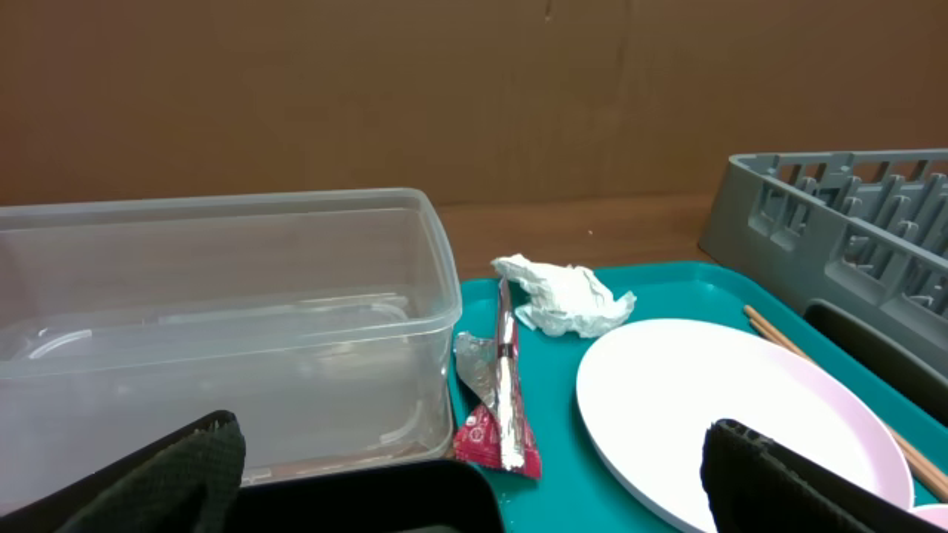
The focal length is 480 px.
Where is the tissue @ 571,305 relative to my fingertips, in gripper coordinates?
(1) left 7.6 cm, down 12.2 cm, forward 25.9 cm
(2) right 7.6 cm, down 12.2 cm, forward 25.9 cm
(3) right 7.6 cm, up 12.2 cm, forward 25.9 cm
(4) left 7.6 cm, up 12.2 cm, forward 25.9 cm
(2) right 7.6 cm, down 12.2 cm, forward 25.9 cm
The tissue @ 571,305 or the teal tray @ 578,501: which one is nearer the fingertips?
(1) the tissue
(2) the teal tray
(2) the teal tray
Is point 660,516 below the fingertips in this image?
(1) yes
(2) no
(1) yes
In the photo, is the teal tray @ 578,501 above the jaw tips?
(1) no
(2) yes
(1) no
